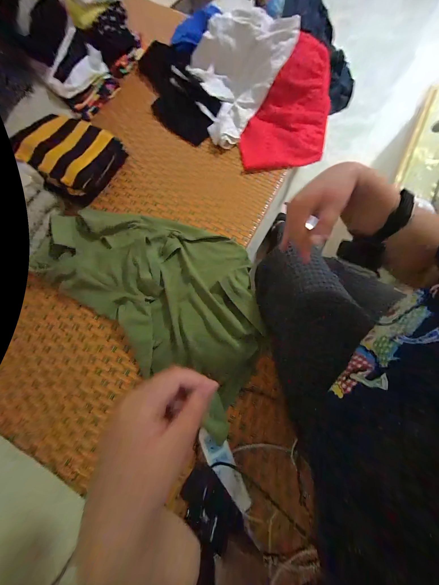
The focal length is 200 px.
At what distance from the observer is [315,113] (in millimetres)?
710

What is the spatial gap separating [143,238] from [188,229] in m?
0.133

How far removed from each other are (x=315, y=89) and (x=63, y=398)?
3.959ft

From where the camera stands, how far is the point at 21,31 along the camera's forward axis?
533mm

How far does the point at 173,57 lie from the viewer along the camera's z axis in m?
0.772

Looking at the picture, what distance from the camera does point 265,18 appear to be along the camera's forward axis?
65.0cm

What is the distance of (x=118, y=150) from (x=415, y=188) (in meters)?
0.939

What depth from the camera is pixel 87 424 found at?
0.462 metres

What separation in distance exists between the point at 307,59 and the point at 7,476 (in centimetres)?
153.9

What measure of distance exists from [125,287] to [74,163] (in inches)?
14.67

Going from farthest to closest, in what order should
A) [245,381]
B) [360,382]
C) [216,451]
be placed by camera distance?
[245,381]
[216,451]
[360,382]

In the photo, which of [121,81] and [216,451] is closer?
[216,451]

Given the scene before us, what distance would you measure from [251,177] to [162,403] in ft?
2.336

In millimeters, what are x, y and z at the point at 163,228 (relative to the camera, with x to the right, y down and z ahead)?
(-164, -188, 588)

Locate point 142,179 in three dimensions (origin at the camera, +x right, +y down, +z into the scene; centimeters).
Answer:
(-24.8, -36.2, 64.8)

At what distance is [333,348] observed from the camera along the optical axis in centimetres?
50.1

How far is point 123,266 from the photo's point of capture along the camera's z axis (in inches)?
21.36

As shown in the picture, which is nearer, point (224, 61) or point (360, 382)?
point (360, 382)

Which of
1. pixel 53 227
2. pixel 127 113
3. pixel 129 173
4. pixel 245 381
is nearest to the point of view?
pixel 245 381

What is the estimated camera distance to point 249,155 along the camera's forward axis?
681mm

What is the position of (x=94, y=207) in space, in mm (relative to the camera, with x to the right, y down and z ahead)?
(-373, -253, 601)

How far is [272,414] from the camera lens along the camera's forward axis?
18.53 inches

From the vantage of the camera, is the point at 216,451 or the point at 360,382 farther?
the point at 216,451
